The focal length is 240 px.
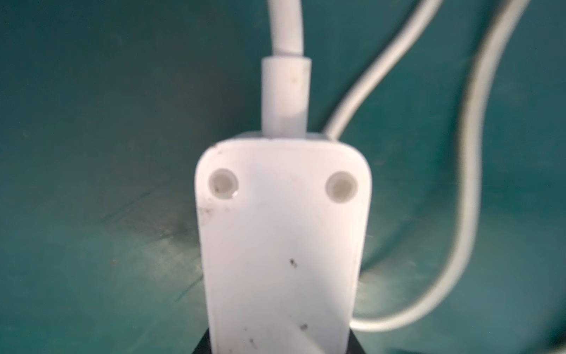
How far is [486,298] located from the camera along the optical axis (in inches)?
6.64

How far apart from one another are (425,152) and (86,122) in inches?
6.82

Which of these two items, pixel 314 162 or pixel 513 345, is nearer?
pixel 314 162

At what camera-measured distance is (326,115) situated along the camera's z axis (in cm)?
12.4

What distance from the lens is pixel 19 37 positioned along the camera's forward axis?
0.312ft

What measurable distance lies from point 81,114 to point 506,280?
27.2 cm

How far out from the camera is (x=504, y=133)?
14.5cm

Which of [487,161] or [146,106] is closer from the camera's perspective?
[146,106]

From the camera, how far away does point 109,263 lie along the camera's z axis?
0.389ft

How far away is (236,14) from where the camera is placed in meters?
0.11

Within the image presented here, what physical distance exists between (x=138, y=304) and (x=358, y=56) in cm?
16.9

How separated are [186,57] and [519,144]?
0.19 meters

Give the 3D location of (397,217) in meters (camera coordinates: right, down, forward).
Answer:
(0.068, 0.023, 0.143)

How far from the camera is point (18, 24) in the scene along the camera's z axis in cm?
9.4

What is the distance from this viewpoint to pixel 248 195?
6.5 cm

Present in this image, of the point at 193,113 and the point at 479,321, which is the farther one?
the point at 479,321

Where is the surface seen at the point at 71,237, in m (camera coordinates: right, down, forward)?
(-0.106, 0.028, 0.113)

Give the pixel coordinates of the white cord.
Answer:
(285, 15)
